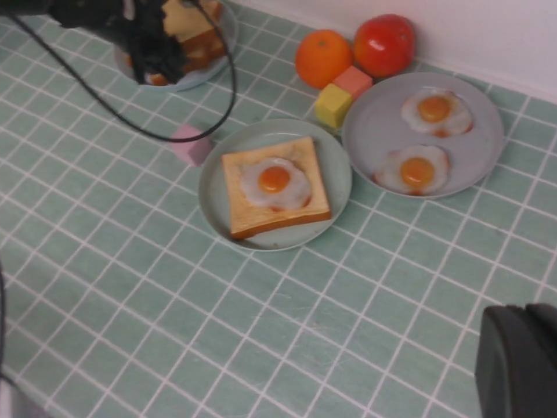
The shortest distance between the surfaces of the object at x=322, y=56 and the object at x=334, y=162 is 54 millimeters.
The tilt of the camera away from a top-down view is 33 deg.
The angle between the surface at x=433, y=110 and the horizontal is 2 deg.
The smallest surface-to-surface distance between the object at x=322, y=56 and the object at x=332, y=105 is 15 millimeters.
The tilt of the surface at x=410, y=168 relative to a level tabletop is 5 deg.
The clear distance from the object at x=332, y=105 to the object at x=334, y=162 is 13 millimeters.
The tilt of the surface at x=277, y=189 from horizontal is 7 deg.
